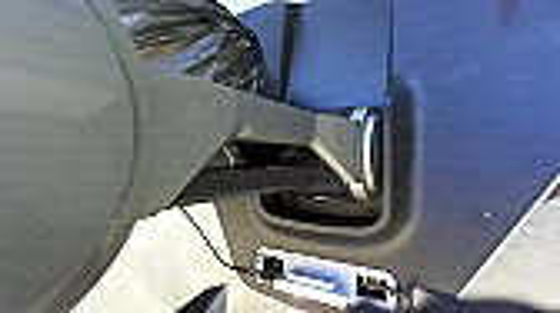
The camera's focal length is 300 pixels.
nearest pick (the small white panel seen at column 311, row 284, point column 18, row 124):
Point column 18, row 124.
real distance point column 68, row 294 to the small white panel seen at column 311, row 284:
406mm.
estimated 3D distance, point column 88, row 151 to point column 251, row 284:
483mm.
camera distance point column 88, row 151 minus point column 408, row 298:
-265mm.
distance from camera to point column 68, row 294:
114mm.
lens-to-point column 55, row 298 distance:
107mm.
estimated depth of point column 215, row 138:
175mm.
